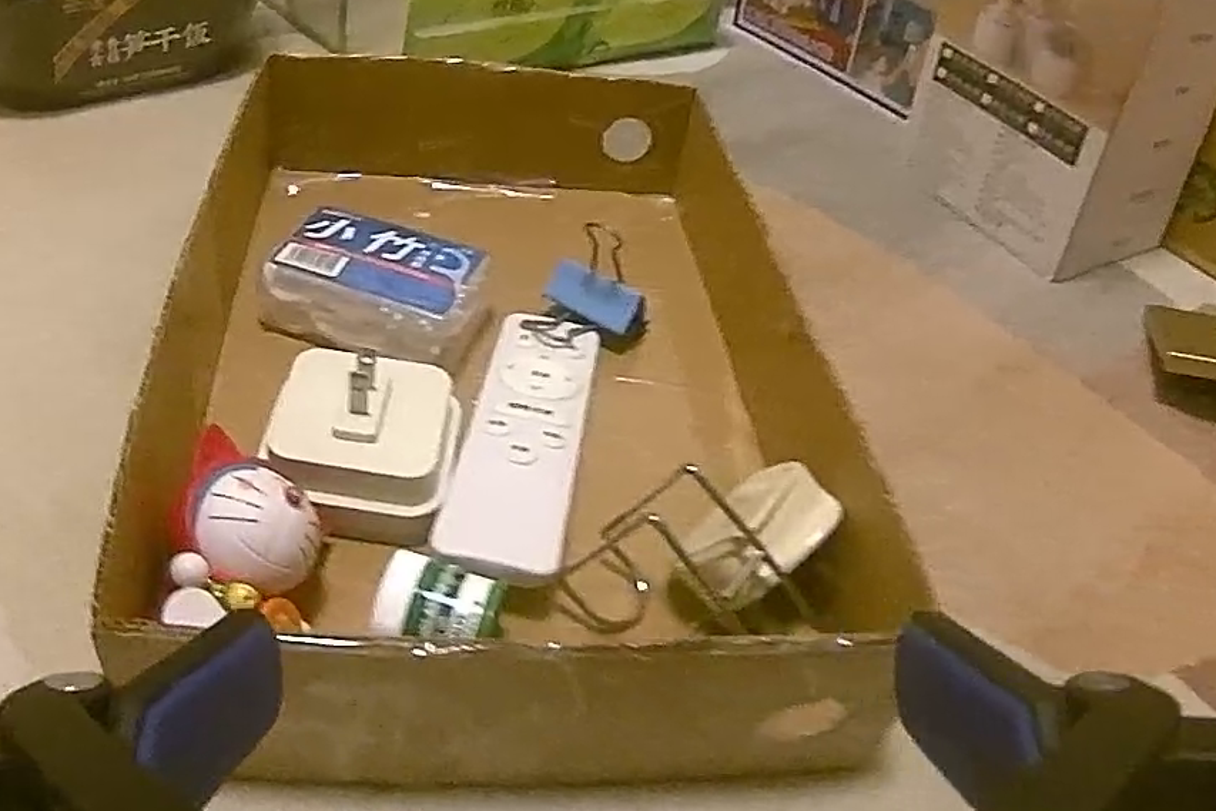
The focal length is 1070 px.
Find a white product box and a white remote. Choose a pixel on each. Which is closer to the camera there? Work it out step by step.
White product box: at (1082, 52), depth ≈ 49.7 cm
White remote: at (503, 515), depth ≈ 33.1 cm
Compare the depths: 33.1 < 49.7
Answer: white remote
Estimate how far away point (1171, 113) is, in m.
0.524
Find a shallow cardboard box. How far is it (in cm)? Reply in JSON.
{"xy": [726, 385], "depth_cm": 43.1}
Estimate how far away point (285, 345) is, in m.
0.408
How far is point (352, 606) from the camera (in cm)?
31.8
